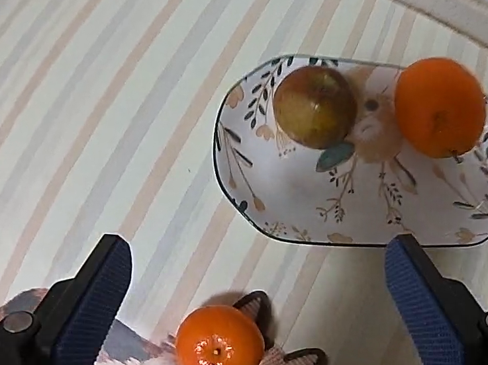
### Work out how far the large orange at <438, 100> is from the camera's viewpoint.
[A] 0.443 m [B] 0.284 m
B

### The brown fruit at <313, 102>: how wide?
[A] 0.132 m [B] 0.278 m [C] 0.062 m [D] 0.585 m
C

